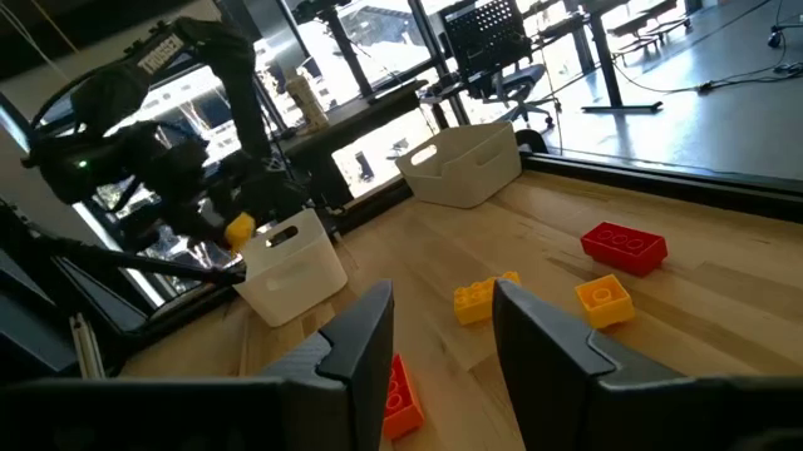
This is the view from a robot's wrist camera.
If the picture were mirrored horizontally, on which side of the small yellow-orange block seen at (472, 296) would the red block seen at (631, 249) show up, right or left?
Left

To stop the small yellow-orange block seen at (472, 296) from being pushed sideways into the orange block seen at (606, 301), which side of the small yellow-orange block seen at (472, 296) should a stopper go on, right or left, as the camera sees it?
Right

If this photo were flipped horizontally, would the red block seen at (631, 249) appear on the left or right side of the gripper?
Left

